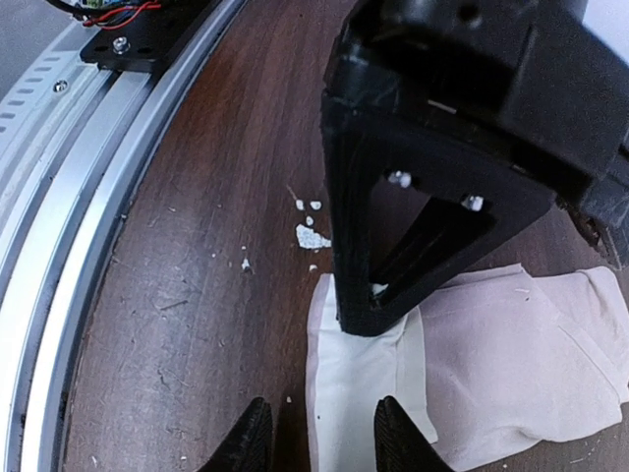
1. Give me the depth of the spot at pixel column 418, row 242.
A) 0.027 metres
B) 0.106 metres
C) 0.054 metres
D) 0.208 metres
B)
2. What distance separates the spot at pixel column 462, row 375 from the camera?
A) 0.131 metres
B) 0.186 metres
A)
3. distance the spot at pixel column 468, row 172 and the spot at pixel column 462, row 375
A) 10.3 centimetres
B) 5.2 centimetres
A)
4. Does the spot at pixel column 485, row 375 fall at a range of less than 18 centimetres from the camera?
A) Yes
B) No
A)
